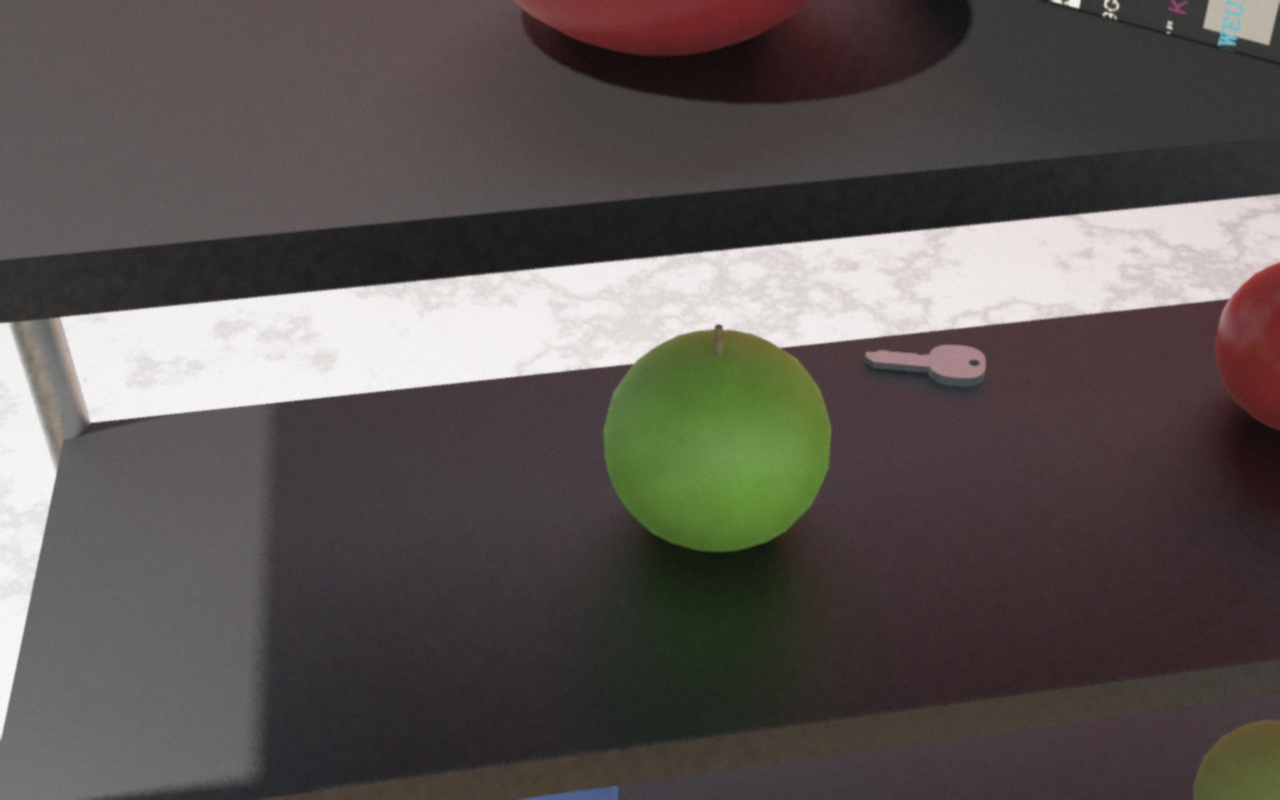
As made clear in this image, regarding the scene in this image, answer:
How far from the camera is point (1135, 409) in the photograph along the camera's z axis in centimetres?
54.4

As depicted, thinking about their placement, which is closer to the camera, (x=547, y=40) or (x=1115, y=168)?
(x=1115, y=168)

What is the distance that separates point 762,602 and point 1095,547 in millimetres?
106

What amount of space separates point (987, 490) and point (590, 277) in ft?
6.196

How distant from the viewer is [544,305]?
2.321m

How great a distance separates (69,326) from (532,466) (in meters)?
1.948

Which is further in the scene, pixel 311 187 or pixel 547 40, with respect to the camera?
pixel 547 40

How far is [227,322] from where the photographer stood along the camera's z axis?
2301mm

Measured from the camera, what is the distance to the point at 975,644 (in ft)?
1.503

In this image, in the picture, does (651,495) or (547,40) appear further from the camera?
(651,495)

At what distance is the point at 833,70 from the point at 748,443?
12.0 centimetres

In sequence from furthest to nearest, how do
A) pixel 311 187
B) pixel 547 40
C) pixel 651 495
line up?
pixel 651 495, pixel 547 40, pixel 311 187

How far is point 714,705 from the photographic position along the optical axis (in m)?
0.441

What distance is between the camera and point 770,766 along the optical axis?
63.9cm

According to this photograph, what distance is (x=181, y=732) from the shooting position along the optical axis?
43.7 cm

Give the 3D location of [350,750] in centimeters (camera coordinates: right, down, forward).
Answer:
(-7.9, 9.5, 43.1)

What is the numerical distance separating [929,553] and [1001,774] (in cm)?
18.6

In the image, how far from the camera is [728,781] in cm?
63.3

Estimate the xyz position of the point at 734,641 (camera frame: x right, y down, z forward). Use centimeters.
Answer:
(2.7, 7.0, 46.1)

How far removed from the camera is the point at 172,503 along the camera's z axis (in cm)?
51.4

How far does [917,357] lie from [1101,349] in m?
0.068

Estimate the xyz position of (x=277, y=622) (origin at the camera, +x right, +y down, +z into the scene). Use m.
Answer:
(-0.107, 0.066, 0.470)

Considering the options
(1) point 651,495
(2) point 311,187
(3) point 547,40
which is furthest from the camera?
(1) point 651,495
